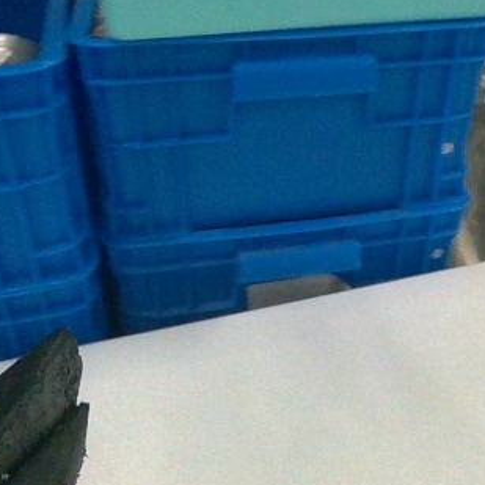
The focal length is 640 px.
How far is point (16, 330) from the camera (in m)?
0.458
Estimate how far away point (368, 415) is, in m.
0.417
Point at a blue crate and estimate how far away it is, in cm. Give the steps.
Pixel: (266, 127)
Edge pixels: (90, 111), (467, 145)
Apparent size = √((467 − 90)² + (145 − 111)²) = 379 px
Actual size ≈ 30.3 cm
Depth = focal length × actual size / apparent size = 640 × 30.3 / 379 = 51.2 cm
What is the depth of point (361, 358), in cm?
46.0
